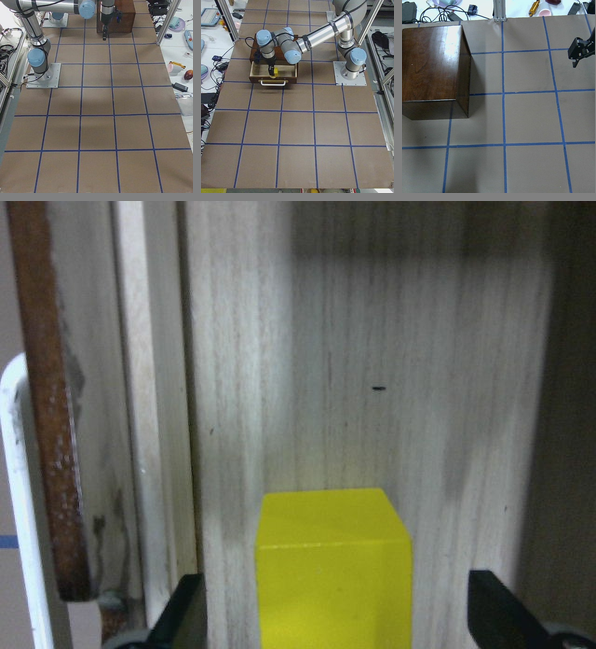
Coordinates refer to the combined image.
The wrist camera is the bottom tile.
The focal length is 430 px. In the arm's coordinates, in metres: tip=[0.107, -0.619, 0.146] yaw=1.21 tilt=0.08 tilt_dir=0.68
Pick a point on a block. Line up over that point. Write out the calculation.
Block: pixel (334, 570)
Where the gripper would land: (333, 581)
Error right in the picture ≈ -0.002 m
Error up in the picture ≈ 0.017 m
Picture right, in the arm's axes = (cos(yaw), sin(yaw)) = (cos(1.21), sin(1.21)) = (0.353, 0.936)
Picture up, in the arm's axes = (-sin(yaw), cos(yaw)) = (-0.936, 0.353)
Move = error right × picture right + error up × picture up = -0.002 × (0.353, 0.936) + 0.017 × (-0.936, 0.353) = (-0.017, 0.004) m
New position = tip + move = (0.107, -0.619) + (-0.017, 0.004) = (0.090, -0.615) m
Distance to move = √((-0.017)² + 0.004²) = 0.017 m
Lined up before the move (within 0.02 m)? 0.017 < 0.02, so yes
